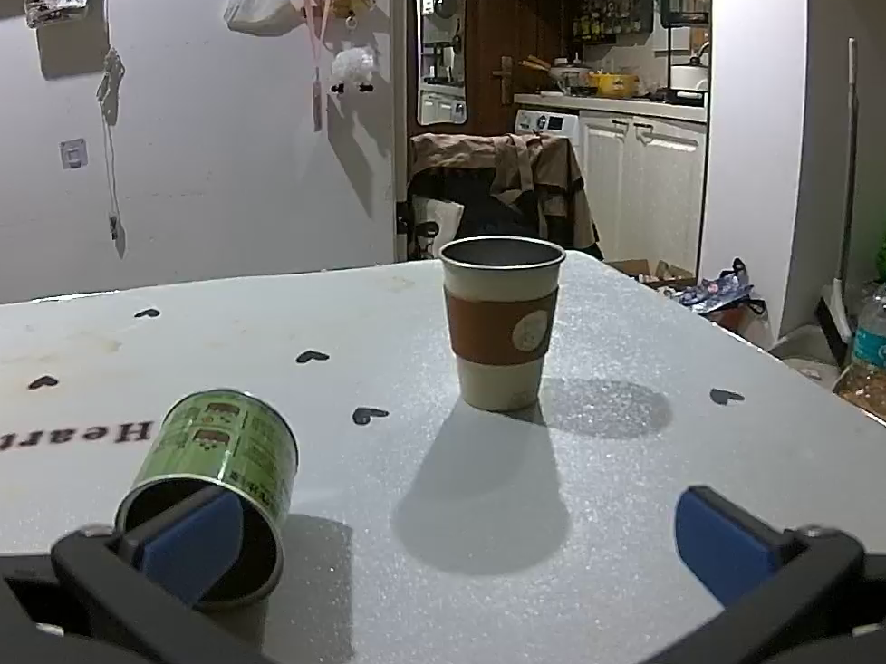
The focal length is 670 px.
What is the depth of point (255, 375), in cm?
50.4
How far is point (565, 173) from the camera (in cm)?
155.7
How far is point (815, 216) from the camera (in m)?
1.65
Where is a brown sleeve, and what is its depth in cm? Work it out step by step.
Location: (502, 336)
Opposite edges: (449, 328), (550, 328)
Size in pixels = 550 - 449 = 101 px
Actual size ≈ 6.5 cm
Depth = focal length × actual size / size in pixels = 670 × 6.5 / 101 = 43.1 cm
